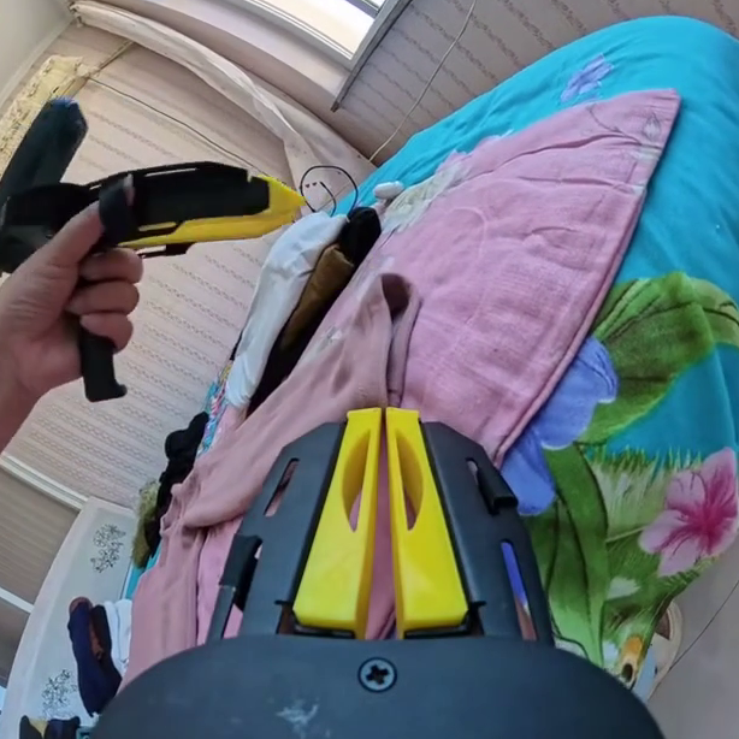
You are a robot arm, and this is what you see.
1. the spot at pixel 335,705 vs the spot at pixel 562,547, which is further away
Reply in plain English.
Ranking the spot at pixel 335,705 and the spot at pixel 562,547 by depth, the farther comes out as the spot at pixel 562,547.
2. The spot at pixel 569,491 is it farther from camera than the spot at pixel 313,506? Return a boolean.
true
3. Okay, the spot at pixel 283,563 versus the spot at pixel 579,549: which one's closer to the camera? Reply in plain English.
Out of the spot at pixel 283,563 and the spot at pixel 579,549, closest to the camera is the spot at pixel 283,563.
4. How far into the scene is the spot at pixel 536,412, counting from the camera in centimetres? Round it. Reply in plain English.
From the look of it, the spot at pixel 536,412 is 11 cm from the camera.
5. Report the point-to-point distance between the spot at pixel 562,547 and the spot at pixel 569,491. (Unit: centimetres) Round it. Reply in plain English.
The straight-line distance between the spot at pixel 562,547 and the spot at pixel 569,491 is 2 cm.
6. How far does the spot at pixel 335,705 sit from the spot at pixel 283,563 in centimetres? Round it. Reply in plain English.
The distance separating the spot at pixel 283,563 and the spot at pixel 335,705 is roughly 3 cm.
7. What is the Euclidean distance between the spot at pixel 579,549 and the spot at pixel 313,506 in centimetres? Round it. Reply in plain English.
distance from the spot at pixel 579,549 to the spot at pixel 313,506 is roughly 9 cm
